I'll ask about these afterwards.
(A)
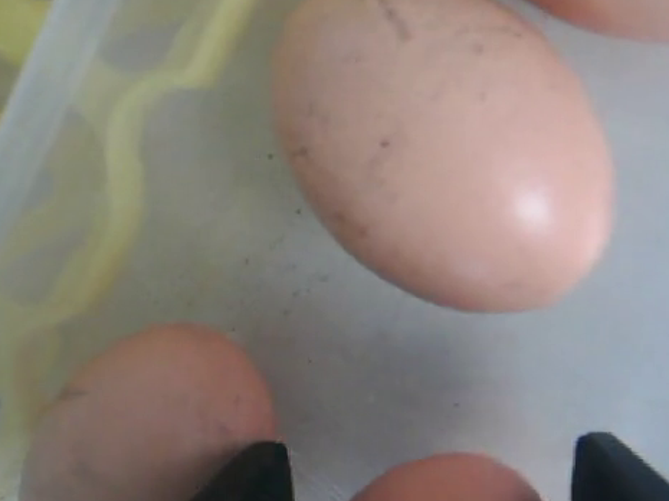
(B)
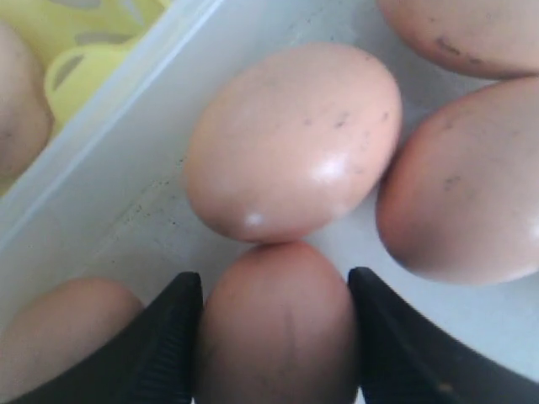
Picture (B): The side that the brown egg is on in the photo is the right.
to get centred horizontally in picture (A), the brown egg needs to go right.
